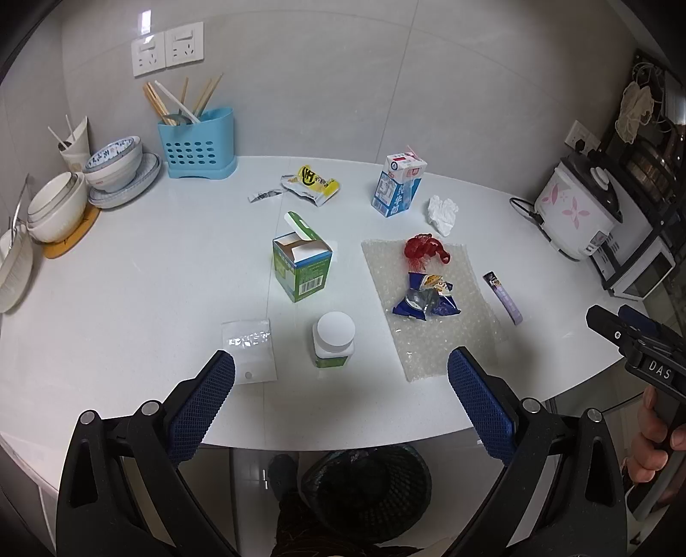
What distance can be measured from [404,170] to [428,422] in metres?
0.353

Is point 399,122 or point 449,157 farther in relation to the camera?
point 449,157

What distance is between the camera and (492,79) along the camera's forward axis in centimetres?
36.1

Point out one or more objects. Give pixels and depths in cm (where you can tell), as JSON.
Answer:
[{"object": "blue utensil holder", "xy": [198, 144], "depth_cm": 39.3}, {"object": "clear zip bag", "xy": [251, 349]}, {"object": "white-capped bottle", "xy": [333, 339], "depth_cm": 23.9}, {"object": "yellow wrapper", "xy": [312, 184], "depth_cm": 46.3}, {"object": "open green box", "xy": [303, 264], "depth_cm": 27.6}, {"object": "white table", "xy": [129, 266], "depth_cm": 31.7}]

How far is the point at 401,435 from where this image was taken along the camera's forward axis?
251 millimetres

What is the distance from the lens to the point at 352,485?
622mm

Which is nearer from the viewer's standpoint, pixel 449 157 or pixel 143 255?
pixel 143 255

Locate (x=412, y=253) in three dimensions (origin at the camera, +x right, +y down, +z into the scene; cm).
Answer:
(10.7, -4.3, 38.2)

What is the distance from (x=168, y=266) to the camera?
330 mm

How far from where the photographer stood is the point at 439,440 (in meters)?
0.966

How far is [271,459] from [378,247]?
915 millimetres

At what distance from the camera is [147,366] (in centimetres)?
24.5

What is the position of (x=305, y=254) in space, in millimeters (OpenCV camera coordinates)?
(-37, -29, 280)

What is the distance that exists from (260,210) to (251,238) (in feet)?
0.213

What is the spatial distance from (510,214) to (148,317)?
2.550 ft

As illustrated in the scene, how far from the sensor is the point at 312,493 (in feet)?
1.401

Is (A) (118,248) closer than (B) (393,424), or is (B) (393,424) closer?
(B) (393,424)

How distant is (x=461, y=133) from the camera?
48.5 cm
